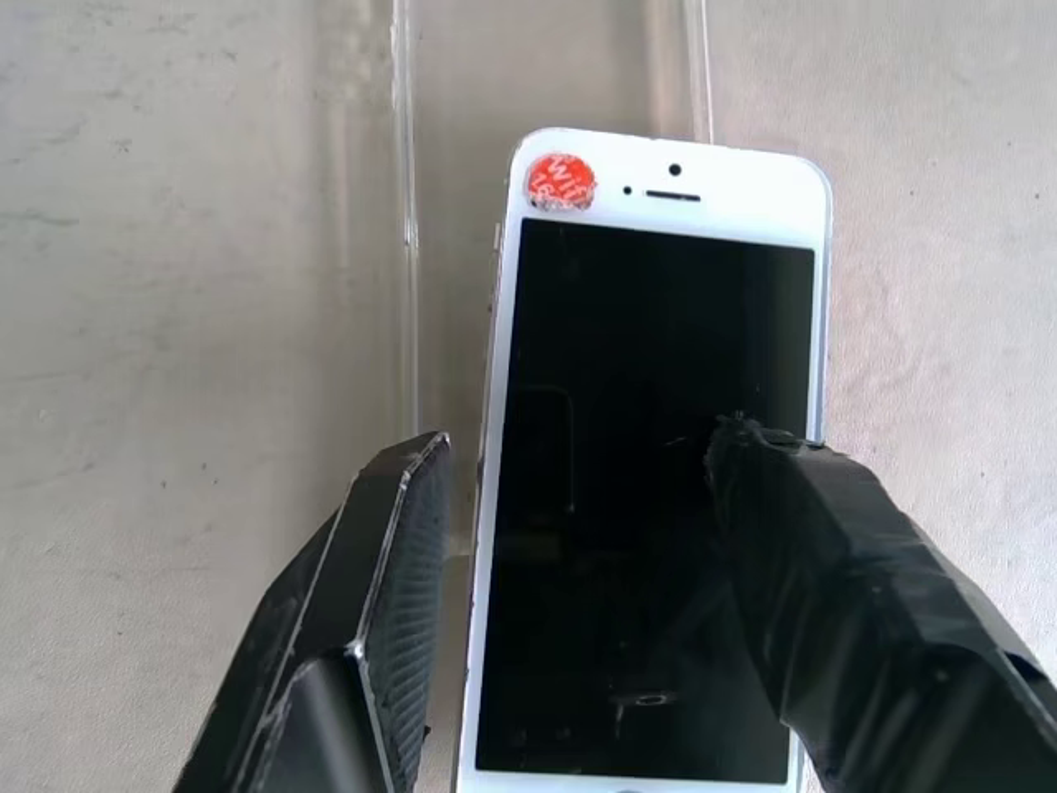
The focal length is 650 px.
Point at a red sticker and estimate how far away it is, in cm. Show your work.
Pixel: (559, 182)
Endpoints: (527, 181), (595, 181)
Size in pixels = 595 - 527 = 68 px
Real size ≈ 1.1 cm
Distance = focal length × real size / size in pixels = 650 × 1.1 / 68 = 10.5 cm
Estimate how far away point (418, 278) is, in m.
0.119
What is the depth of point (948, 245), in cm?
12.9
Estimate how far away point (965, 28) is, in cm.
13.3
